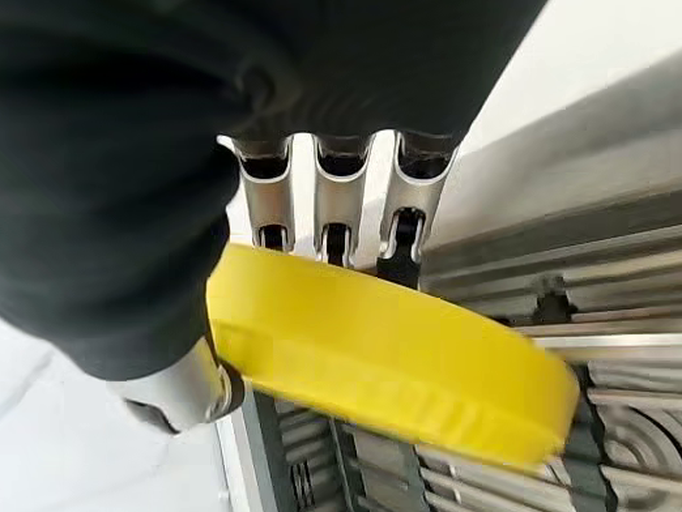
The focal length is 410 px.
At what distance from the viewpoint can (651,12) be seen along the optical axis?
12.9cm

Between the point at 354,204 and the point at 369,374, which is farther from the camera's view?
the point at 354,204

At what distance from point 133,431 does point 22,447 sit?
0.09 meters

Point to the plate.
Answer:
[395,359]

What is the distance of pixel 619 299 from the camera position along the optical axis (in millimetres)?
170

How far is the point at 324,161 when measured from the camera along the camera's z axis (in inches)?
5.09

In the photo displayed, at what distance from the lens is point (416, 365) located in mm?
120

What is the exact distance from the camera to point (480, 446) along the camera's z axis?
0.448ft

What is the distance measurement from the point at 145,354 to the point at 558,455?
191 mm

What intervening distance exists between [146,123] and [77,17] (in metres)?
0.01

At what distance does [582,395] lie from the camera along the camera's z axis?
18.1 centimetres

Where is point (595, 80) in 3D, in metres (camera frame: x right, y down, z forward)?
(0.081, -0.056, 0.148)

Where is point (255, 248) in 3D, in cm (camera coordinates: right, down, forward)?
(-2.7, -0.2, 12.8)

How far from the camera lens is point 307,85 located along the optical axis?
7.1 cm

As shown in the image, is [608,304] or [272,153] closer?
[272,153]

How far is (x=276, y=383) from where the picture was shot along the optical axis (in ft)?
0.41

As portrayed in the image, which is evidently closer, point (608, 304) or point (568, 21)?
point (568, 21)

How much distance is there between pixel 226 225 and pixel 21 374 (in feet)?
1.25
